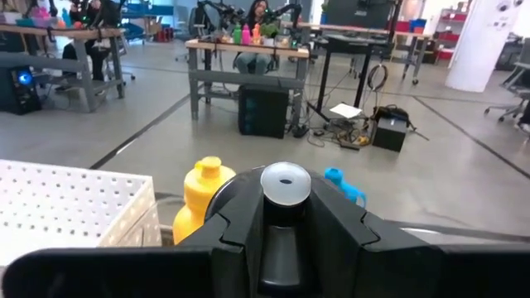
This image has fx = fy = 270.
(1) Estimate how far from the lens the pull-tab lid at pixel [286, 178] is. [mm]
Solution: 100 mm.
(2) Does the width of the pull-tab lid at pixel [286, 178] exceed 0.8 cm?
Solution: Yes.
